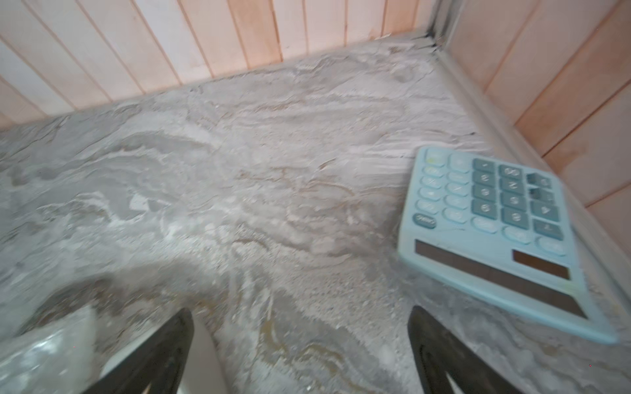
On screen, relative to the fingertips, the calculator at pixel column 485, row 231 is higher.
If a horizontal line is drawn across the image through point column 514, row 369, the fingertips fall above it.
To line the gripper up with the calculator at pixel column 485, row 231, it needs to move 146 mm to the right.
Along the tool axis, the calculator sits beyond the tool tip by 85 mm.
